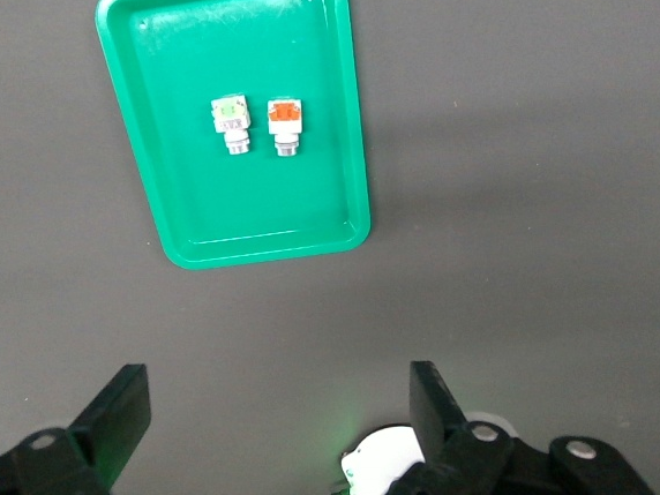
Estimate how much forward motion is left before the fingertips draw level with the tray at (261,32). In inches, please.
13.9 inches along the approach axis.
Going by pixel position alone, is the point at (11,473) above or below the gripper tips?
In the image, the point at (11,473) is below the gripper tips.
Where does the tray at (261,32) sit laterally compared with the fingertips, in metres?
I'd say 0.044 metres left.
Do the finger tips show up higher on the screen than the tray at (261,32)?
No.
